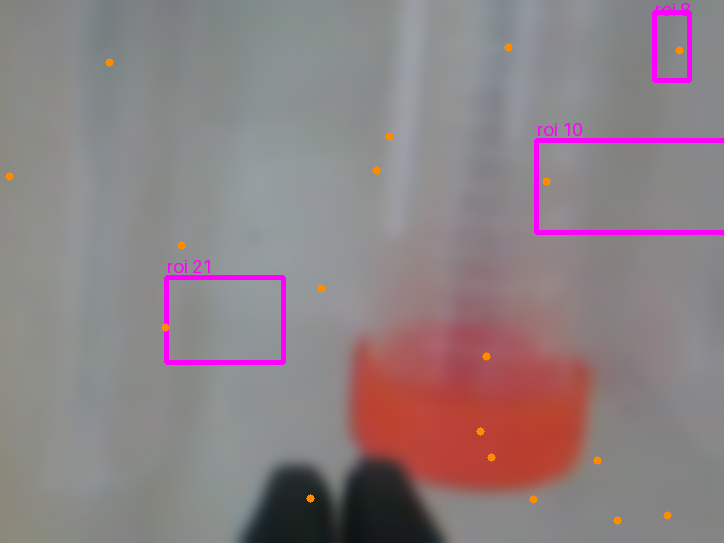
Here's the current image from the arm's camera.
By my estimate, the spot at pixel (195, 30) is 18.5 centimetres from the camera.
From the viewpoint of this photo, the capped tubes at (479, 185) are 18.9 centimetres away.
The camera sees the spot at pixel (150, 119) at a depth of 19.0 centimetres.
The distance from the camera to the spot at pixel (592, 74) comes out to 18.1 centimetres.
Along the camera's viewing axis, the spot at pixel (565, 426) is 17.3 centimetres out.
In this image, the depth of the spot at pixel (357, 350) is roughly 19.0 centimetres.
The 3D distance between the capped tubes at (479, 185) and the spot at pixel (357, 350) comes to 3.2 centimetres.
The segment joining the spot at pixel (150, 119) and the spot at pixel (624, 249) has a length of 7.7 centimetres.
